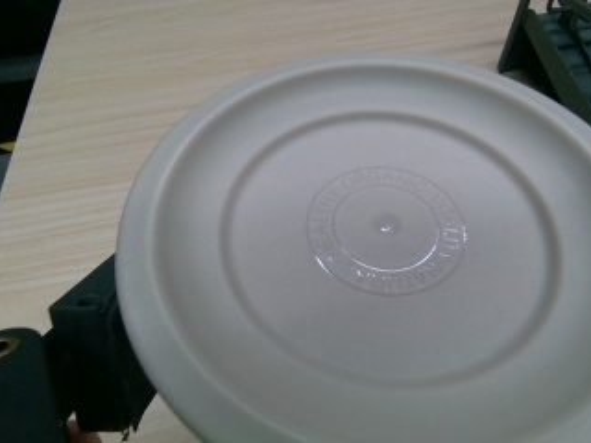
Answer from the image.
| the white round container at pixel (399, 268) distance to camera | 7.6 centimetres |
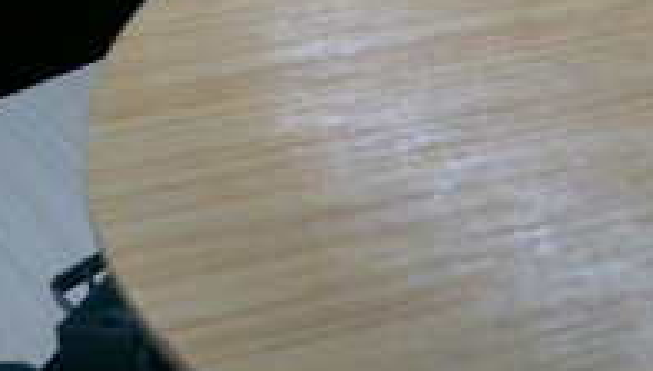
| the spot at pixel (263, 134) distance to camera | 6.4 centimetres |
